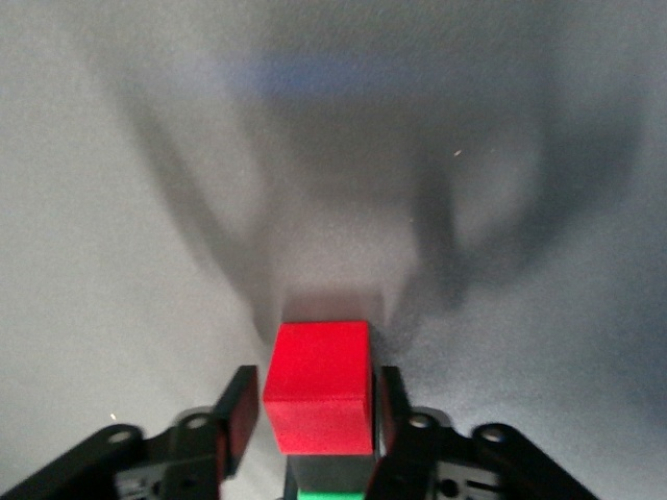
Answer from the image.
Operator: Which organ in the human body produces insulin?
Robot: The pancreas produces insulin.
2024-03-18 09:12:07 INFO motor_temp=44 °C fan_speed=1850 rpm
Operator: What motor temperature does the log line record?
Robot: The log line records a motor temperature of 44 °C.
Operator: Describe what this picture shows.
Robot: A red block sits between the black jaws of a gripper at the bottom of the view, with something green just below it and soft shadows spread across a grey surface.
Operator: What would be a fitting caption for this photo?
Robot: A bright red block between two black gripper fingers over a plain grey surface.
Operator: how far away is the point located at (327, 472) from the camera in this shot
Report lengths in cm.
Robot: 18.7cm
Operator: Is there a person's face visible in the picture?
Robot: No, there is no face in view.
